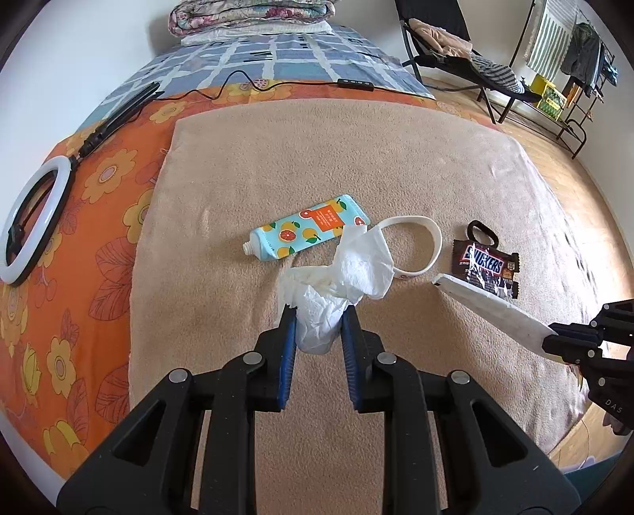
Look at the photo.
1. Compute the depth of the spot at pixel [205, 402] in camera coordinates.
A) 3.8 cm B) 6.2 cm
B) 6.2 cm
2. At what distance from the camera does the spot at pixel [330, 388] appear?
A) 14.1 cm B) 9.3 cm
A) 14.1 cm
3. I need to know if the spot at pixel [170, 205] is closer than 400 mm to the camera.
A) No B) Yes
B) Yes
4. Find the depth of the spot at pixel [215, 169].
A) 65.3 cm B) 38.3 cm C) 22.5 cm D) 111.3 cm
C) 22.5 cm
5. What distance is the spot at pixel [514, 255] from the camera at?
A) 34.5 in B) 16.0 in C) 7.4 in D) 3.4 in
C) 7.4 in
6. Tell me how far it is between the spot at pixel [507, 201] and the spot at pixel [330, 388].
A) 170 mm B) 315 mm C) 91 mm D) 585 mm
B) 315 mm
